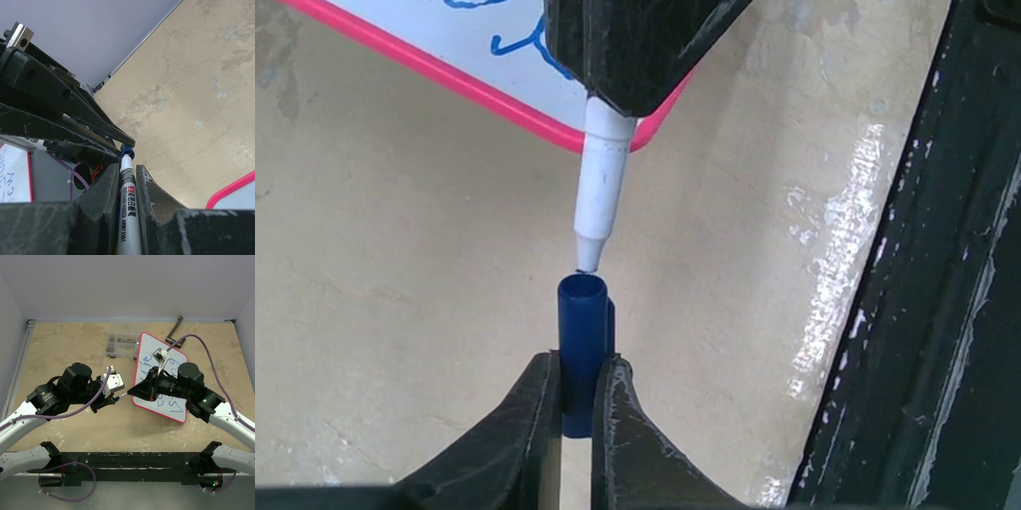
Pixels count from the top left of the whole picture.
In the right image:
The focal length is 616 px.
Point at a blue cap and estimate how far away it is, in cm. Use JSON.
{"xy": [583, 315], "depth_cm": 13.1}
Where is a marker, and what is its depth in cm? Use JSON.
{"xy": [599, 193], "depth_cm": 11.9}
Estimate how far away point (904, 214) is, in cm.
36.6
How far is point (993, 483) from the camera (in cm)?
34.4
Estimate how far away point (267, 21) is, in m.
0.390
